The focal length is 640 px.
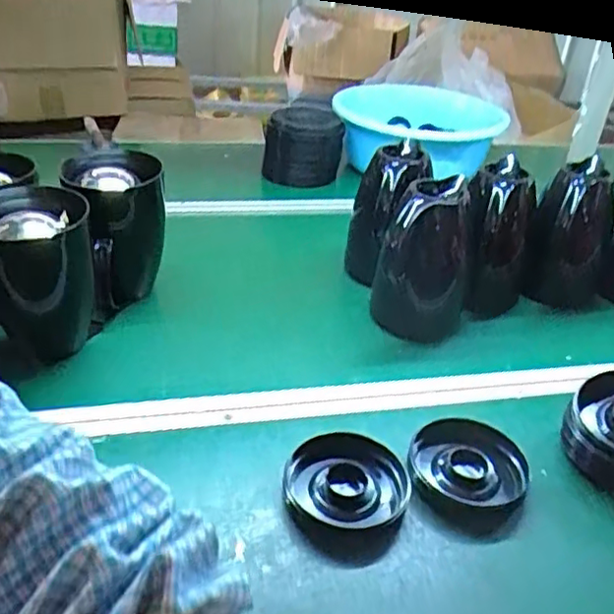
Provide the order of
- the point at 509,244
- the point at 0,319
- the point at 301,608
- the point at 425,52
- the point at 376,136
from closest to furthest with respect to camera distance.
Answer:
1. the point at 301,608
2. the point at 0,319
3. the point at 509,244
4. the point at 376,136
5. the point at 425,52

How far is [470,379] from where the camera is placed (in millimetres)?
810

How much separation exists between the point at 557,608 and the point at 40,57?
1349 mm

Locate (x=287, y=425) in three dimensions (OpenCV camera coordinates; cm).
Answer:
(-2.1, 13.2, 71.9)

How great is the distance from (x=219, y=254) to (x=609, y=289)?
2.106 feet

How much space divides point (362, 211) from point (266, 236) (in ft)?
0.68

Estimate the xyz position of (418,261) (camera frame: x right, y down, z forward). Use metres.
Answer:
(0.152, -0.062, 0.875)

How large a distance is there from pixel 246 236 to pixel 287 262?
0.09 meters

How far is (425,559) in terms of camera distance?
60.0cm

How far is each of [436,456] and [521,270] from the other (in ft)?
1.38

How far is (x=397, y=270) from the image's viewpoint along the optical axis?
2.855 ft

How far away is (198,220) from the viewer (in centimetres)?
111.5

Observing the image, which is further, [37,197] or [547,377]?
[547,377]

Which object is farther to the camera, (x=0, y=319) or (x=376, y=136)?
(x=376, y=136)

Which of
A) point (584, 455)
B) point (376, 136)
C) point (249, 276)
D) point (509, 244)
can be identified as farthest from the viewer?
point (376, 136)

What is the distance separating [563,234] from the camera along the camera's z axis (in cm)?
96.4

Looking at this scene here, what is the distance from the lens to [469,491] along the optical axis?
66.2 cm

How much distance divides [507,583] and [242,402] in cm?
33.4

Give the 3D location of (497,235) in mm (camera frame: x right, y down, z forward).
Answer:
(274, -102, 925)

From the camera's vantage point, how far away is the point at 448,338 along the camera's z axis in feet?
3.00

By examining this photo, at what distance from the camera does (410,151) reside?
1.00 m

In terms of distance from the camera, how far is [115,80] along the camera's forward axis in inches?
69.57

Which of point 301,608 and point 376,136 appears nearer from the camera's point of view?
point 301,608
